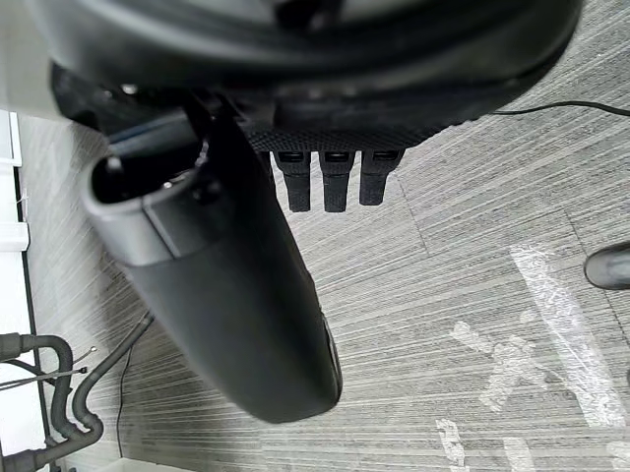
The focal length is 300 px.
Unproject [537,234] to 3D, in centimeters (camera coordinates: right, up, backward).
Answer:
(36.8, 1.0, -49.8)

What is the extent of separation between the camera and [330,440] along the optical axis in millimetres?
774

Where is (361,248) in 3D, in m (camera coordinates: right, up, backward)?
(0.099, -0.018, -0.696)

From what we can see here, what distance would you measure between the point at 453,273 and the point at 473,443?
1.095 feet

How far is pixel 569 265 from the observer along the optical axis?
1.564 ft

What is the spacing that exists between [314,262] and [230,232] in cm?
73.6

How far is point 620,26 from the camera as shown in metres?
0.416

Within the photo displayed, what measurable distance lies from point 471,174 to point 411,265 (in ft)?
0.689

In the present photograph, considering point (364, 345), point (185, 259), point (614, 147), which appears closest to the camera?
point (185, 259)

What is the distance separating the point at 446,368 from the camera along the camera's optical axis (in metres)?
0.601

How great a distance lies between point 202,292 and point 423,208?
608mm

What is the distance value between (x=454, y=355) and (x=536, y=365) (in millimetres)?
135

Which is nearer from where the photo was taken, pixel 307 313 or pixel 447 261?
pixel 307 313

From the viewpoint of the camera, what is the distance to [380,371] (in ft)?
2.244

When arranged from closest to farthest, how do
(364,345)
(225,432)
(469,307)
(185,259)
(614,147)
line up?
(185,259)
(614,147)
(469,307)
(364,345)
(225,432)

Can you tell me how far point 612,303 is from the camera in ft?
1.466

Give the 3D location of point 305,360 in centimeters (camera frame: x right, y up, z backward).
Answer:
(-0.3, -2.7, -6.7)

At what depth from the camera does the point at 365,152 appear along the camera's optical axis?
0.389 ft

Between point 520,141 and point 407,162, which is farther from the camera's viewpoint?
point 407,162

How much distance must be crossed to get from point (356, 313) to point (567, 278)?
408mm

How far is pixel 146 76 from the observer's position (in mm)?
45

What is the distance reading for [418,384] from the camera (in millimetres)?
634

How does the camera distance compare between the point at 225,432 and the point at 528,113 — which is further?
the point at 225,432
